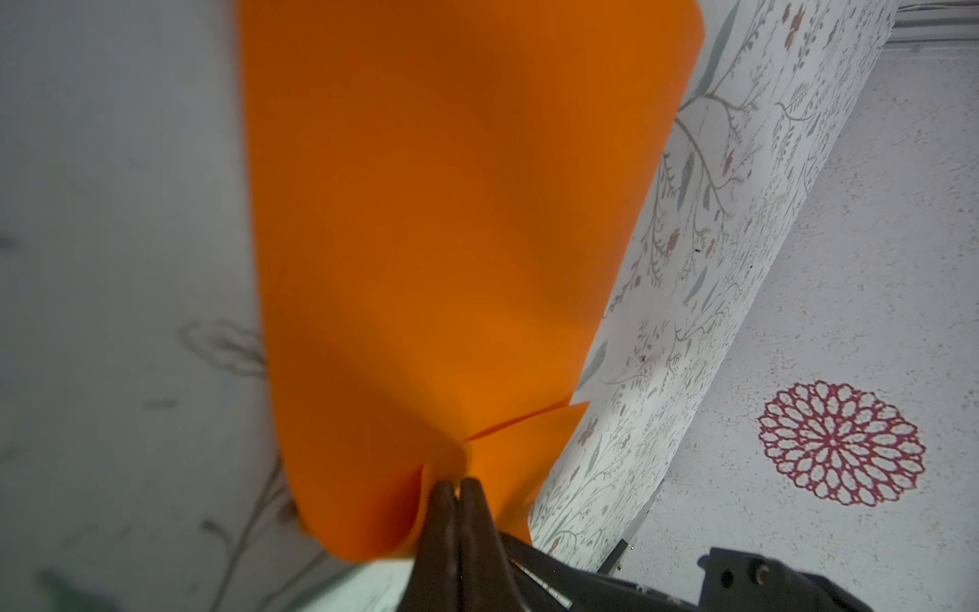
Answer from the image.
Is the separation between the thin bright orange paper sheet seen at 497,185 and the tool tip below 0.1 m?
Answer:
Yes.
